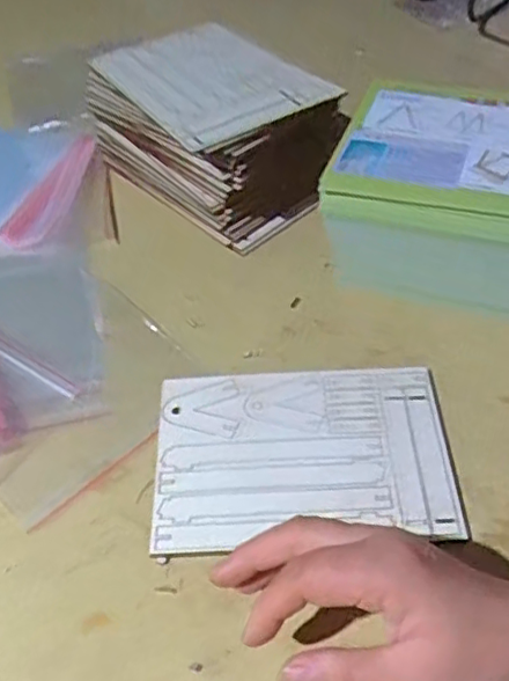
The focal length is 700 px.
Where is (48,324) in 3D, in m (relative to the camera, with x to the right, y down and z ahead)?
(-0.154, -0.011, 0.527)

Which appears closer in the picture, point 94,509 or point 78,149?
point 94,509

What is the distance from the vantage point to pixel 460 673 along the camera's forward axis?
0.297m

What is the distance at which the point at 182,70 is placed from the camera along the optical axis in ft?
1.954

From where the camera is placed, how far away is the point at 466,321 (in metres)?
0.510

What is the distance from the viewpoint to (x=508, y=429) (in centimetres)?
44.7

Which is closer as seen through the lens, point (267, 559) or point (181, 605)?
point (267, 559)

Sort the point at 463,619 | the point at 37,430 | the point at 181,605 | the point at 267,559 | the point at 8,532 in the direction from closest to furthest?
the point at 463,619 → the point at 267,559 → the point at 181,605 → the point at 8,532 → the point at 37,430

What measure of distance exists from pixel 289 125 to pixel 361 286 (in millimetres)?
136

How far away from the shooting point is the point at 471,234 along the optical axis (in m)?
0.456

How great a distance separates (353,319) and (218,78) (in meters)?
0.236

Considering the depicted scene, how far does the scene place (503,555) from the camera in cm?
38.7

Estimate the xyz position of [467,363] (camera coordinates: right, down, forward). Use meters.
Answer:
(0.148, 0.016, 0.484)

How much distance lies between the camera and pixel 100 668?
1.183 ft

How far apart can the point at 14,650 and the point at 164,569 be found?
3.47 inches

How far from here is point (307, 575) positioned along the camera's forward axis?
0.315 m

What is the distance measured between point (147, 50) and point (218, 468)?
37.6 centimetres

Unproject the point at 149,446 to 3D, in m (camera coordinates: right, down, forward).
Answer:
(-0.067, 0.068, 0.446)

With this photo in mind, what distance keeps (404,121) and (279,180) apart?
0.364ft

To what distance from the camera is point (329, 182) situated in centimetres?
48.1

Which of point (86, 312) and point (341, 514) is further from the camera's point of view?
point (86, 312)

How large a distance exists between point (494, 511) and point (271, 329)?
20.1 centimetres

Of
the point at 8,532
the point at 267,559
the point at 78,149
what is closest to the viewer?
the point at 267,559
